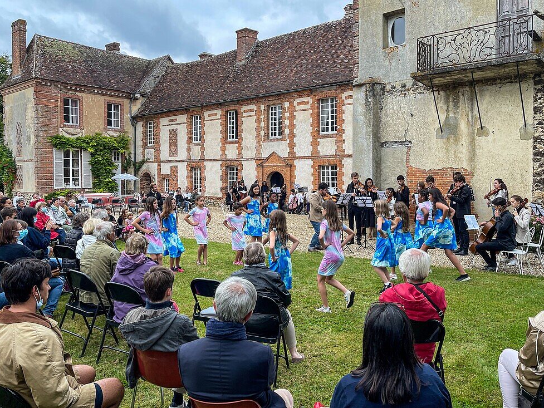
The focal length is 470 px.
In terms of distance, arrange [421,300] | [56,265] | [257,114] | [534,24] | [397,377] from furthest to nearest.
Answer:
[257,114] > [534,24] > [56,265] > [421,300] > [397,377]

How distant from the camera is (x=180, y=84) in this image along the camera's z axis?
3077 centimetres

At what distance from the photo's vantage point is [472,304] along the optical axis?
712 centimetres

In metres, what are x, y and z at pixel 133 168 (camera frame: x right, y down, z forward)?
(-9.36, -2.38, 31.55)

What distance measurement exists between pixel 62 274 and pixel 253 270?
12.7 ft

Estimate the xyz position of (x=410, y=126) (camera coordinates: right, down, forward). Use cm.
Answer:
(428, -240, 1444)

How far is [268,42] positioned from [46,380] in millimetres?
26953

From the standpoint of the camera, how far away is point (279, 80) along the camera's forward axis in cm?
2422

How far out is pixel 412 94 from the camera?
564 inches

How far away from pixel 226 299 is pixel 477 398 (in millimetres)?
2698

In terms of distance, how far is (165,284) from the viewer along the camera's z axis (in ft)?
11.8

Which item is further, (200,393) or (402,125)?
(402,125)

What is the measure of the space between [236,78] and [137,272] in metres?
23.2

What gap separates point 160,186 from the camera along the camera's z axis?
30.8m

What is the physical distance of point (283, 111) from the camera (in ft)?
78.8

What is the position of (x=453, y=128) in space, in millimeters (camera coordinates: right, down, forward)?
(5266, -2182, 13525)

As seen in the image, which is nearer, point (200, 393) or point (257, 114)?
point (200, 393)

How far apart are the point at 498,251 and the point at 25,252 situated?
8.63 metres

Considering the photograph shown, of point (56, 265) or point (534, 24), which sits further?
point (534, 24)

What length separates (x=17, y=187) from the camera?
28.9 m

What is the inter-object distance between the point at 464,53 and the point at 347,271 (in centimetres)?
766

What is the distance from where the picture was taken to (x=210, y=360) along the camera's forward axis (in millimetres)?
2724

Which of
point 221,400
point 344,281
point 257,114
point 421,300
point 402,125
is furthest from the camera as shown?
point 257,114
